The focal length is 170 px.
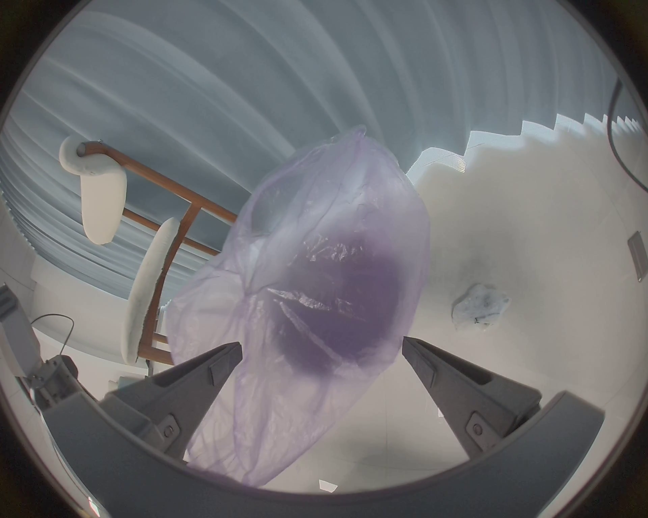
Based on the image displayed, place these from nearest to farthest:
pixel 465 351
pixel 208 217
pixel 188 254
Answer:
pixel 465 351 < pixel 208 217 < pixel 188 254

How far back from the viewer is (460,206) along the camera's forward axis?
362 millimetres

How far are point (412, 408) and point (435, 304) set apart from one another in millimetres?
216

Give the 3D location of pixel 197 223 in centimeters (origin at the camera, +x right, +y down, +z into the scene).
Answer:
(-47.6, -13.7, 57.0)

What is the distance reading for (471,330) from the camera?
0.255 m

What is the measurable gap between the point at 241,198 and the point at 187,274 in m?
0.957

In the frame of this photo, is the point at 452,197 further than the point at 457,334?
Yes

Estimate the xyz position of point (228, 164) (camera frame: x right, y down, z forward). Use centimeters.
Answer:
(-26.4, -26.3, 41.4)

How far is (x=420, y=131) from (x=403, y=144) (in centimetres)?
8.2

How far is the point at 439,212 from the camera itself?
1.306 feet

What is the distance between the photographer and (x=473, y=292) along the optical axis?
280mm

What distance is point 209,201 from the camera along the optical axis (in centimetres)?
41.2

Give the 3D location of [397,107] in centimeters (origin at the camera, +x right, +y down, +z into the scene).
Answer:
(18.3, -37.4, 32.7)

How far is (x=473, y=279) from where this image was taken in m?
0.292

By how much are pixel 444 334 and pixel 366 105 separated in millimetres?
502

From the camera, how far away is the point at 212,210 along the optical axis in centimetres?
42.4

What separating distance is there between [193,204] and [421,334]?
0.626 meters

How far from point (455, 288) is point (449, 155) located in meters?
0.411

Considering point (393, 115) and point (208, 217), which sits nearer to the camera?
point (393, 115)

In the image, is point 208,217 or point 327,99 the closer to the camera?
point 327,99

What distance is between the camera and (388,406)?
0.271 meters

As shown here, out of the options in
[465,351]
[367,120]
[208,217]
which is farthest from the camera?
[208,217]

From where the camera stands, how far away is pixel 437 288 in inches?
13.28
